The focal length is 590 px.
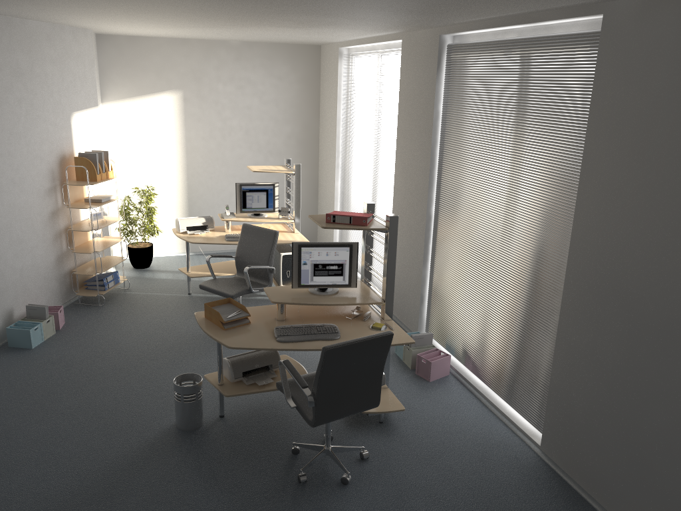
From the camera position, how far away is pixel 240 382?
4.51 m

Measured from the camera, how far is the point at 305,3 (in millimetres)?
3860

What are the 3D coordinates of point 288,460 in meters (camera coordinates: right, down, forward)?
(-0.36, 1.41, 4.06)

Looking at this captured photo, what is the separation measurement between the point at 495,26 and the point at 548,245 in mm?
1689

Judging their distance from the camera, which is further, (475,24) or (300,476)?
(475,24)

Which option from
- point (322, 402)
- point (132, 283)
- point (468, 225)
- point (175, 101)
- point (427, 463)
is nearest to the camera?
point (322, 402)

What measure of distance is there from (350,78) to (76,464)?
5.53 metres

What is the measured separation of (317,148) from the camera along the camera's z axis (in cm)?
886

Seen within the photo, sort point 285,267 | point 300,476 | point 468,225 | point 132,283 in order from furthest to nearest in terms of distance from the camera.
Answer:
point 132,283
point 285,267
point 468,225
point 300,476

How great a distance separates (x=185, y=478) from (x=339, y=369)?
1.31 metres

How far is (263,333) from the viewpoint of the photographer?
14.1 feet

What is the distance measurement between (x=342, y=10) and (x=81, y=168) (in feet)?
12.1

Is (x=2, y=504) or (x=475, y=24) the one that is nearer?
(x=2, y=504)

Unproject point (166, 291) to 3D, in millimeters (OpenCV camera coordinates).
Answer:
(-2109, 440, 7152)

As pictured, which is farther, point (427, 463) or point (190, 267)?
point (190, 267)

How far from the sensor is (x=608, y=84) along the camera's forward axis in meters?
3.40

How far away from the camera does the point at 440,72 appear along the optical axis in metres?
5.32

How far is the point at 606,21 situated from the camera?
3380 millimetres

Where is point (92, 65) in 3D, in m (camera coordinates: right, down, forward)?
(-2.88, -2.20, 6.84)

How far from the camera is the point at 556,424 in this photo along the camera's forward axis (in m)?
4.03

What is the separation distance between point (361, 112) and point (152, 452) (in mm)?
4771

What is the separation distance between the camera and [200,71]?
804cm

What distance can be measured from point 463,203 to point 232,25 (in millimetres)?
2796
